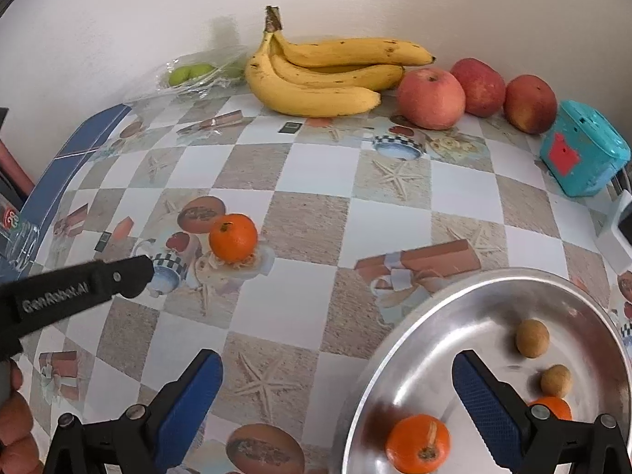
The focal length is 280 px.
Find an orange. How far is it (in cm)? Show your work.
Position in the image: (233, 235)
Edge pixels: (232, 213), (232, 263)
Size in the image = 263 − 213 = 50 px
Actual size ≈ 3.5 cm
Distance from the camera = focal length × actual size ÷ size in the image = 280 × 3.5 ÷ 50 = 19.6 cm
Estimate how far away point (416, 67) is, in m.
0.269
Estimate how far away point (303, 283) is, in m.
0.197
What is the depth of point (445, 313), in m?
0.156
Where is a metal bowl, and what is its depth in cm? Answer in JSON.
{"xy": [406, 378], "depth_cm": 15.9}
